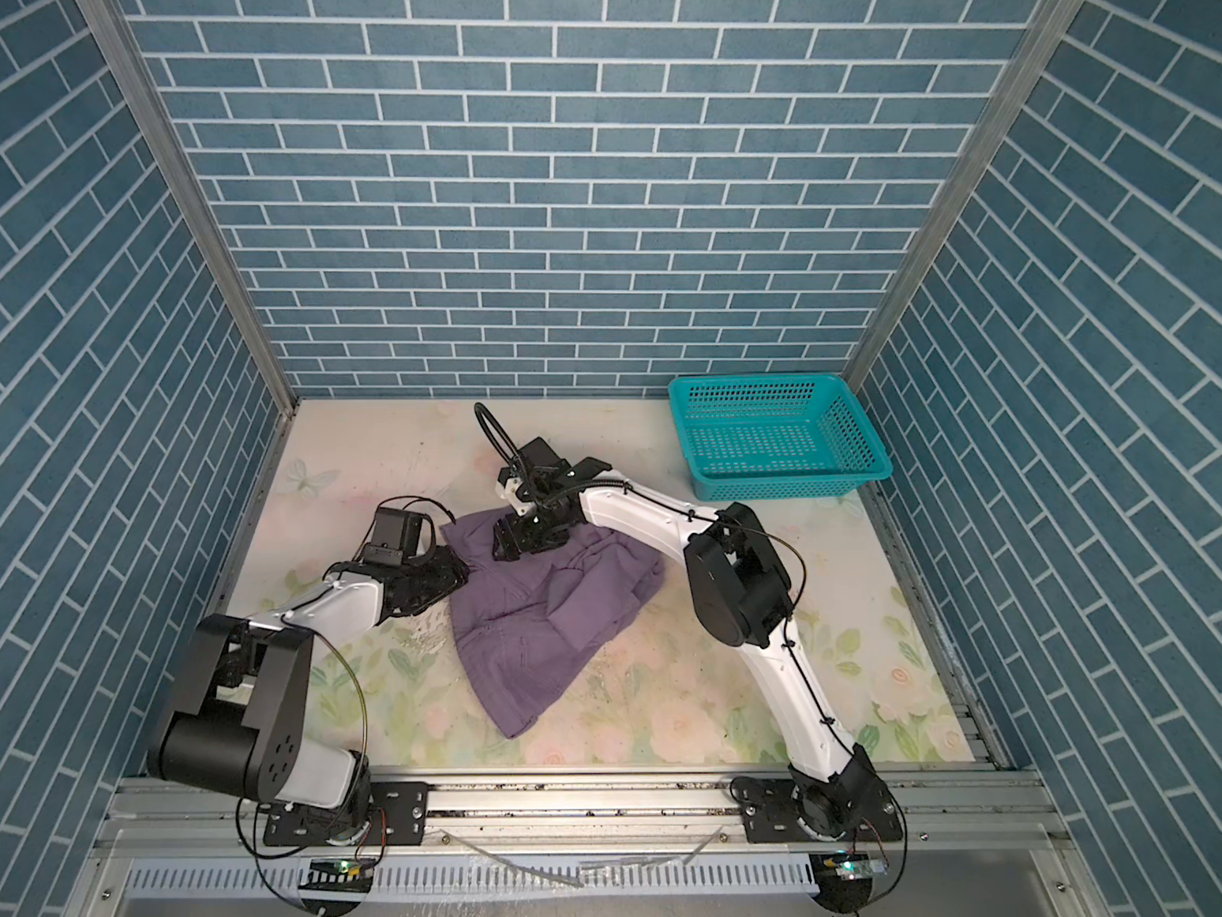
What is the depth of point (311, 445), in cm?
116.7
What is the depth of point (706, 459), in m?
1.141
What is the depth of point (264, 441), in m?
1.194
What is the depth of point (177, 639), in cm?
90.1
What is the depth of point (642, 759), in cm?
80.0
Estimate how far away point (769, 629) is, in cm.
61.7
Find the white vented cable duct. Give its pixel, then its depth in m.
(224, 881), 0.711 m
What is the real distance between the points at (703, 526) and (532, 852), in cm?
47.4
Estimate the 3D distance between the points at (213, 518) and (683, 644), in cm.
81.1
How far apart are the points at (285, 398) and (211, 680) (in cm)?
88.0
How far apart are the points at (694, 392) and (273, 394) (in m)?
0.868
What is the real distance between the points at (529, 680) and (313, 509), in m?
0.514
